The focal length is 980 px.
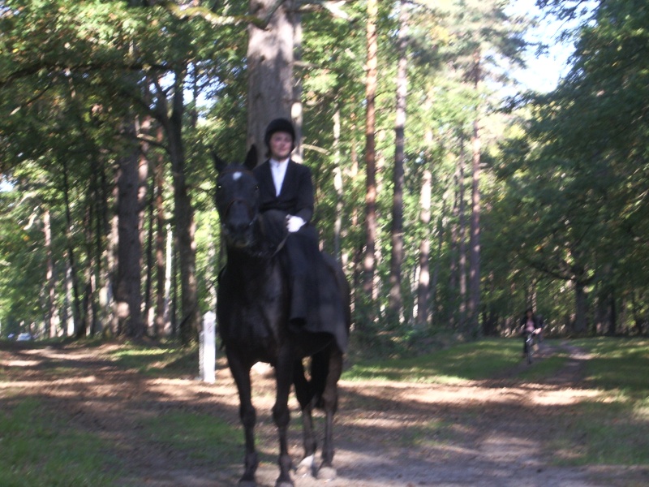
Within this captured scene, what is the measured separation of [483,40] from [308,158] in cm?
1637

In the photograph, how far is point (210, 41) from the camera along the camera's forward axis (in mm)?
23219

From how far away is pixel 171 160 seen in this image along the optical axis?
82.3 ft

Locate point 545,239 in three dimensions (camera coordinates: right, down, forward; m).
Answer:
(5.74, -0.12, 25.45)

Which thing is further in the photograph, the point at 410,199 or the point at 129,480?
the point at 410,199

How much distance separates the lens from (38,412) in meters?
13.9

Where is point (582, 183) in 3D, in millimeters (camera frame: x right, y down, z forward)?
(6110, -1414, 23250)

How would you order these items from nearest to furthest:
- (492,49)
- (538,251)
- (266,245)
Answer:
1. (266,245)
2. (538,251)
3. (492,49)

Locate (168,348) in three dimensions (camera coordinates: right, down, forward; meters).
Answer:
(-4.91, 3.30, 30.81)

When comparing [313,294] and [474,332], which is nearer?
[313,294]

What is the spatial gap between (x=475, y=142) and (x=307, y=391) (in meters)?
50.2

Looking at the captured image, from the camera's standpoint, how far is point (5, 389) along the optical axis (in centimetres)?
1742

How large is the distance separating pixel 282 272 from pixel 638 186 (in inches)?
600

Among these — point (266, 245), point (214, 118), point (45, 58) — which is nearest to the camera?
point (266, 245)

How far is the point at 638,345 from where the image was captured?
39906 mm

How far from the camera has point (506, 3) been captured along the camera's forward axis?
20938 mm

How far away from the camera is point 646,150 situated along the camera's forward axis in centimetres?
1936

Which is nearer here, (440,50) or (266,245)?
(266,245)

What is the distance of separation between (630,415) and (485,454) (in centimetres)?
510

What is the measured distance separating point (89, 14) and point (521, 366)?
1828cm

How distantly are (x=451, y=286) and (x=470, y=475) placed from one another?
64.2 metres

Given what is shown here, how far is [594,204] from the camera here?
23562 millimetres

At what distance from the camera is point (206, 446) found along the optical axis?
1153cm
